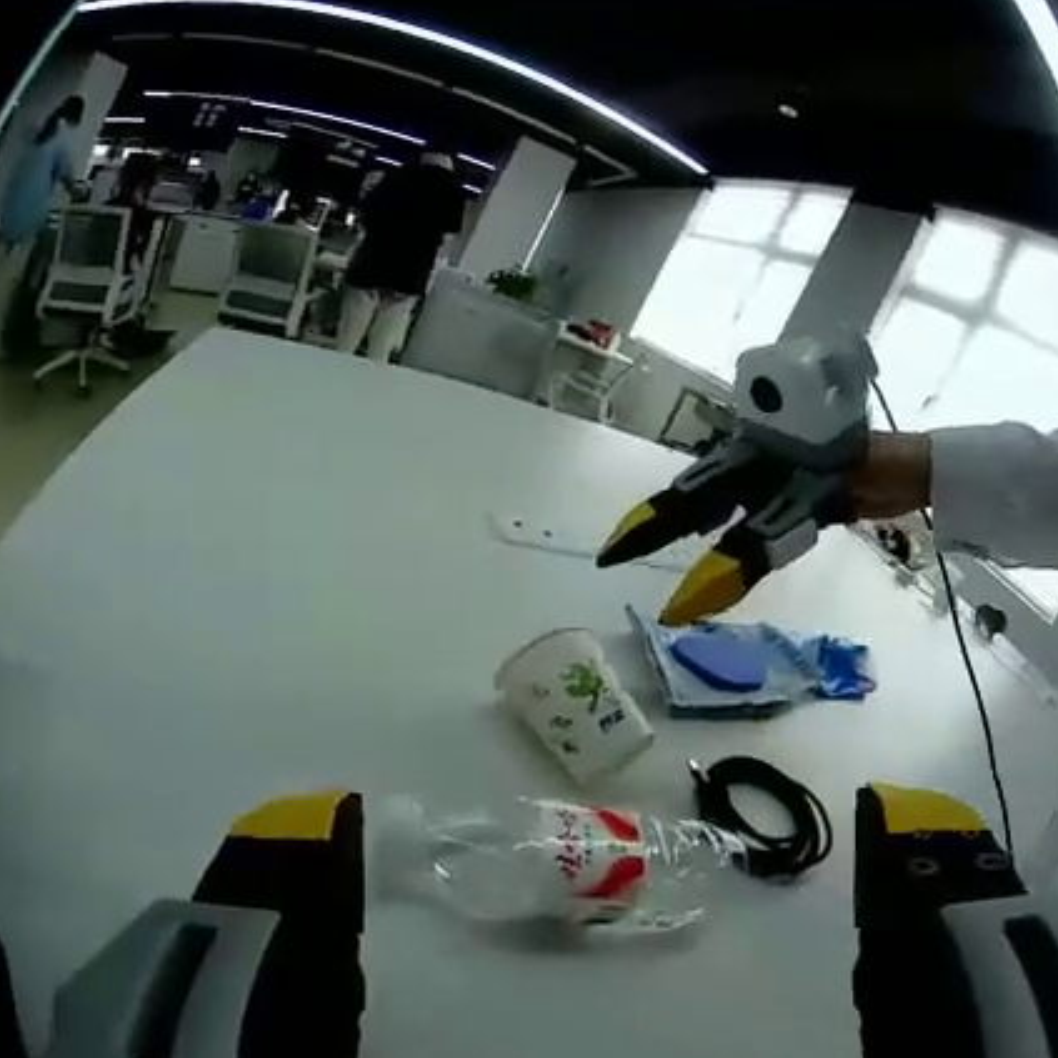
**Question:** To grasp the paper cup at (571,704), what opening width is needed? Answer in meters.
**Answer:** 0.057 meters

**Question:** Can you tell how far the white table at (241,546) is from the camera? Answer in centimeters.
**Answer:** 32.1 centimeters

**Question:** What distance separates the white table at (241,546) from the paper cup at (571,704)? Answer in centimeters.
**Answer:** 26.9 centimeters

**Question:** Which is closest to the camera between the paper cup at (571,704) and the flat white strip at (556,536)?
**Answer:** the paper cup

